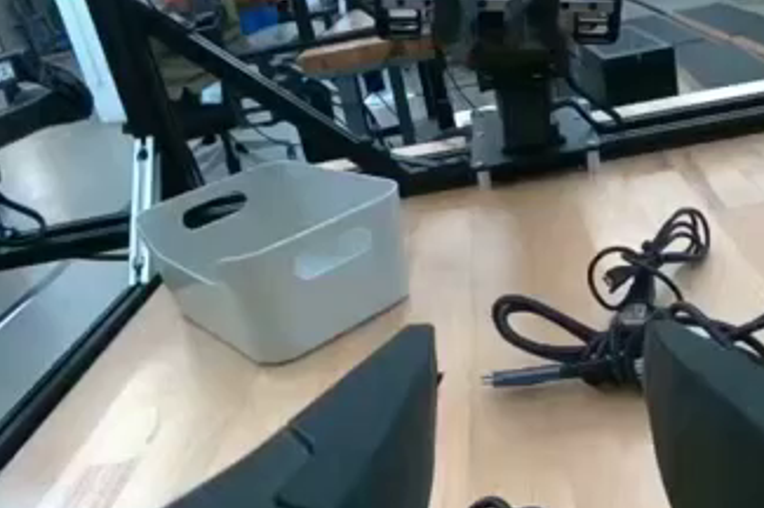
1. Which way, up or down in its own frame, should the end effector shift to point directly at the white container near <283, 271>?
down
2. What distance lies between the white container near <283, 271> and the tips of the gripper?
roughly 39.0 cm
